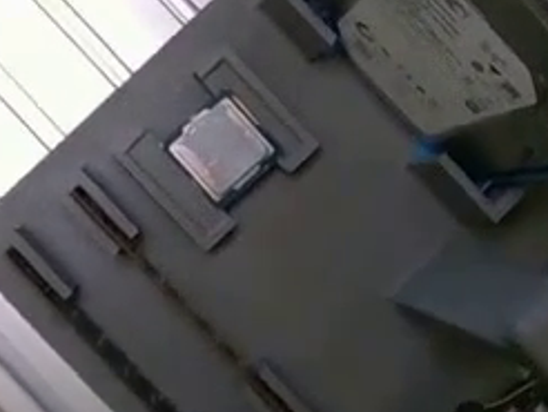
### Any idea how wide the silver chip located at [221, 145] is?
3.4 centimetres

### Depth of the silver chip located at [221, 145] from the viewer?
35.9 centimetres

